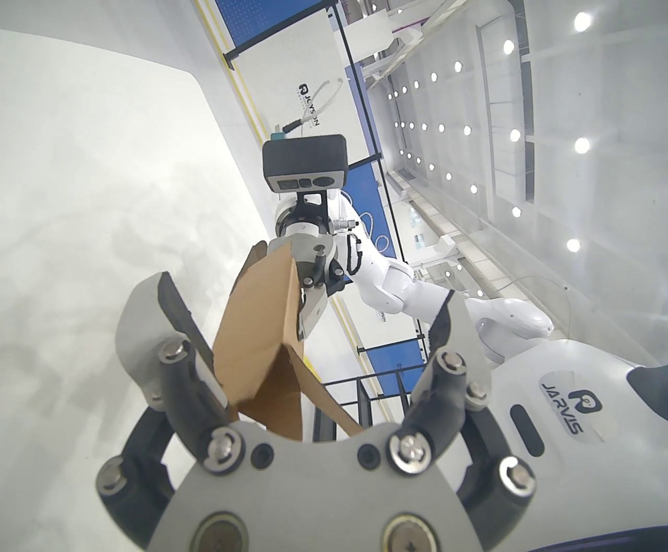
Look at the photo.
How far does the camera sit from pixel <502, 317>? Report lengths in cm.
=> Around 49.6 centimeters.
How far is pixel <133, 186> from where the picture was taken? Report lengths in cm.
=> Around 30.6 centimeters.
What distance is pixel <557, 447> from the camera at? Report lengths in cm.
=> Around 26.9 centimeters.
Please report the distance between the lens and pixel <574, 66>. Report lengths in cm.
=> Around 246.3 centimeters.
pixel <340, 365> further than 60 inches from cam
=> Yes.
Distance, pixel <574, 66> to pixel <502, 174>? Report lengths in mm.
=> Around 1833 millimeters.
